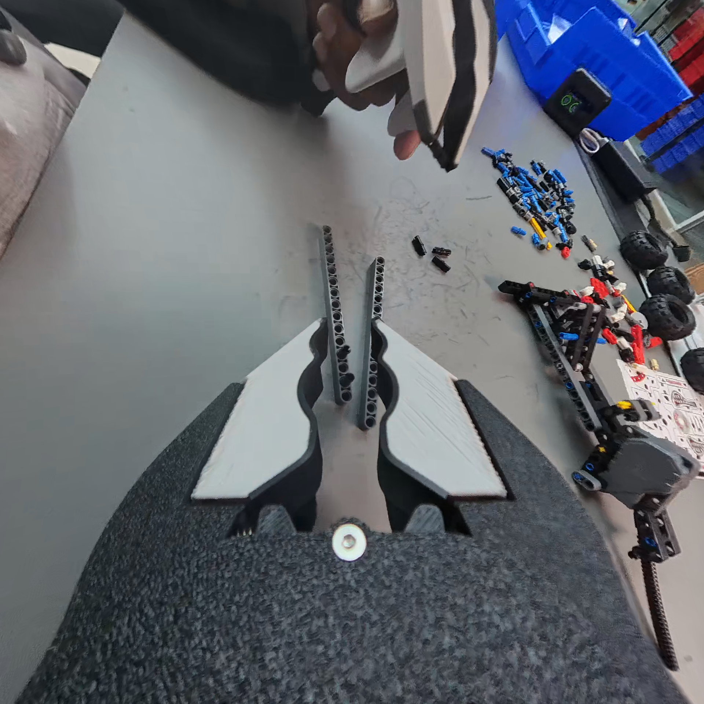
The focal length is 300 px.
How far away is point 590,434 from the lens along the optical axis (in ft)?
0.790

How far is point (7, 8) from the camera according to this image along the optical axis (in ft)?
0.773

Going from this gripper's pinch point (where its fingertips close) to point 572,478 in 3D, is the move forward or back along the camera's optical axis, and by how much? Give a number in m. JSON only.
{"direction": "forward", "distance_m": 0.062}

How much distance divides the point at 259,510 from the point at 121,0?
1.108ft

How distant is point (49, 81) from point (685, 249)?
762 mm

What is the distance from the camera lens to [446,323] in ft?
0.724

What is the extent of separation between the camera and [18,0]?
236 millimetres

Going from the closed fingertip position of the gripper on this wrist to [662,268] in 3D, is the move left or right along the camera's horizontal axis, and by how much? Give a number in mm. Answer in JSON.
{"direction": "right", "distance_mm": 396}

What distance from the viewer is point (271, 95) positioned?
0.743 ft

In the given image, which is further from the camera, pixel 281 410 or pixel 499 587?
pixel 281 410

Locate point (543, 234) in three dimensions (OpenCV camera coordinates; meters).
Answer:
(0.209, -0.129, 0.322)

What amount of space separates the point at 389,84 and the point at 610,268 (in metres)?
0.348

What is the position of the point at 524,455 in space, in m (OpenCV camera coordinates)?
(0.042, 0.025, 0.072)

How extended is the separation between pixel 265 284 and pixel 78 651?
0.154m

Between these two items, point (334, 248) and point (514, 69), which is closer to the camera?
point (334, 248)

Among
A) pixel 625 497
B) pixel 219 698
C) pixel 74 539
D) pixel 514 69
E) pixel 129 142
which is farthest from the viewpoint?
pixel 514 69

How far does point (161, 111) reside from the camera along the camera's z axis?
0.187 metres

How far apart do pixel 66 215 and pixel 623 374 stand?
44.0 centimetres

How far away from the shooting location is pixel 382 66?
14.5 cm

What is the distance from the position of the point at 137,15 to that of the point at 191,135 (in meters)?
0.108

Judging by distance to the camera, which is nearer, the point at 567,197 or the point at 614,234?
the point at 567,197

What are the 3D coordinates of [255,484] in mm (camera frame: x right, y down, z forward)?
(-21, 29, 65)

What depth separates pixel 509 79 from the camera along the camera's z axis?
1.569 ft

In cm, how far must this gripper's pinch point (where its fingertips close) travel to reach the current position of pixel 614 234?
47.8

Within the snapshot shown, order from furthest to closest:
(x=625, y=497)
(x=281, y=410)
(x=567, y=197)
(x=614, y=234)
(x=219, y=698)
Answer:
(x=614, y=234)
(x=567, y=197)
(x=625, y=497)
(x=281, y=410)
(x=219, y=698)

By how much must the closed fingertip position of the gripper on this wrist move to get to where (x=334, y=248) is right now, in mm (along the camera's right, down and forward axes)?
(-12, -54, 42)

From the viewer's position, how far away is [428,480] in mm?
66
